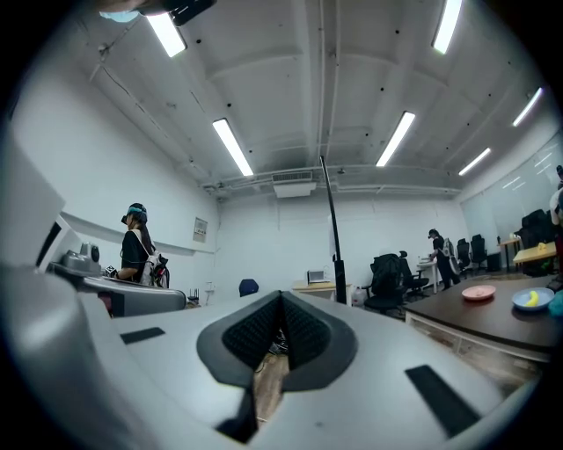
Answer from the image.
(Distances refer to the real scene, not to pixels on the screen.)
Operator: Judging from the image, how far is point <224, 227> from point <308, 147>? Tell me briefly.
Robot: 290 cm or so.
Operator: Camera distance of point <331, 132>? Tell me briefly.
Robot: I'd estimate 203 cm.
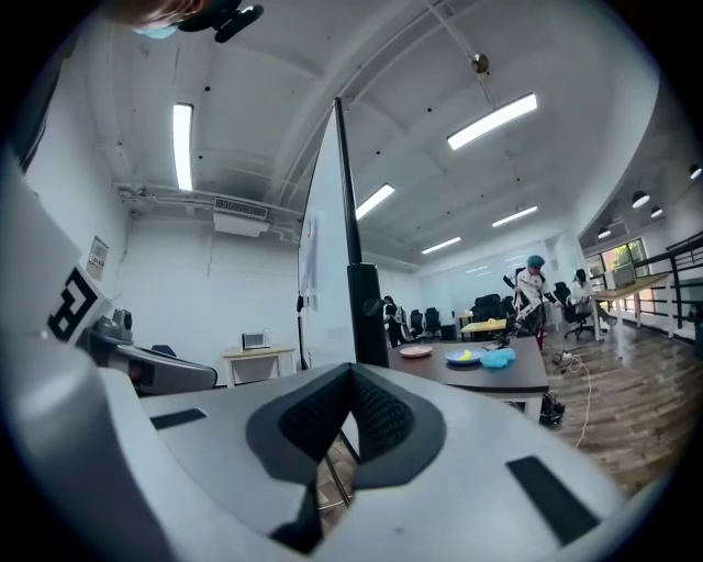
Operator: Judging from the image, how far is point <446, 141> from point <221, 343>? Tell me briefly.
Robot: 505 cm or so.
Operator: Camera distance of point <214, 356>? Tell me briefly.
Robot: I'd estimate 215 cm.
